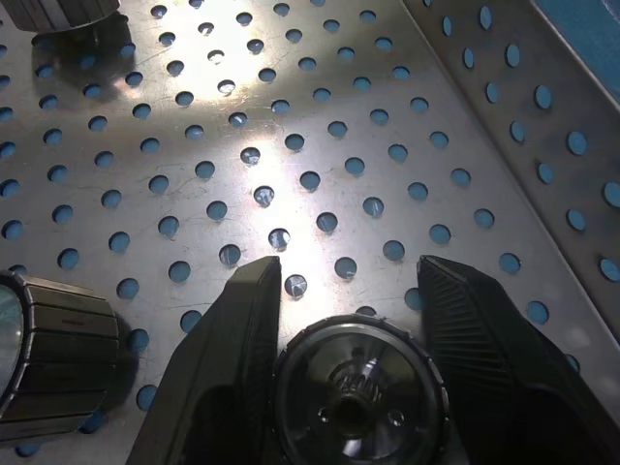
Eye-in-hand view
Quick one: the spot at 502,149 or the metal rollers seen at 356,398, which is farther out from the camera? spot at 502,149
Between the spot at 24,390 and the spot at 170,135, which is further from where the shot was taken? spot at 170,135
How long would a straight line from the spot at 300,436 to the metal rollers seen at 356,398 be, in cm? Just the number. 1.4
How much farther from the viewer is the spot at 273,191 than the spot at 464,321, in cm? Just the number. 4.5
